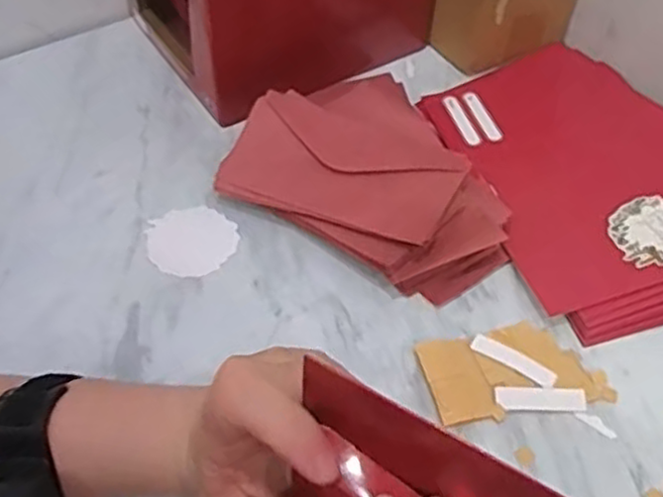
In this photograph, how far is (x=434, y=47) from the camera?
70.4 centimetres

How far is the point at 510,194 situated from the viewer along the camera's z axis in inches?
23.09

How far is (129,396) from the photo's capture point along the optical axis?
0.371 meters

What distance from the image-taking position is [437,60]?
27.50 inches

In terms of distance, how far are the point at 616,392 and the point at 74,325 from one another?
37.4 cm

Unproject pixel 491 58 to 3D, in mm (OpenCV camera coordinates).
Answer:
(152, -181, 689)

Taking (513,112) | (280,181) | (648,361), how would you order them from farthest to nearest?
(513,112) → (280,181) → (648,361)

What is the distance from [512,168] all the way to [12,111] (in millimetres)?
445

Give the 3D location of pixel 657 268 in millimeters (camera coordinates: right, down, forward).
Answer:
(232, 14, 515)

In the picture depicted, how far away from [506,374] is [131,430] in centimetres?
25.4

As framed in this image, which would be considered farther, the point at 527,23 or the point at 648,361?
the point at 527,23

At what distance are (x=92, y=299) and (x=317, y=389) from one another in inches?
12.95

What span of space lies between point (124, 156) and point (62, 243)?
10.0 centimetres

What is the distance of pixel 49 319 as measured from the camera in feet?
1.665

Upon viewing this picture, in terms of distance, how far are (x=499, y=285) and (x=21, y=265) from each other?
0.359m

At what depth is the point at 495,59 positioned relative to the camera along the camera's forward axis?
2.266 ft

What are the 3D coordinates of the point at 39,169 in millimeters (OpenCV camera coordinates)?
(-245, -66, 601)

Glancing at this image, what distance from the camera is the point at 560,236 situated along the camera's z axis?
0.555 metres

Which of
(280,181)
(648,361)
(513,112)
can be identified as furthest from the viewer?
(513,112)

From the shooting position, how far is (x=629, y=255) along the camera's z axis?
0.527 meters

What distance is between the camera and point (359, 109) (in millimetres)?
601

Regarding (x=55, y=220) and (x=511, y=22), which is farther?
(x=511, y=22)

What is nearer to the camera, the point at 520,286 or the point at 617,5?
the point at 520,286
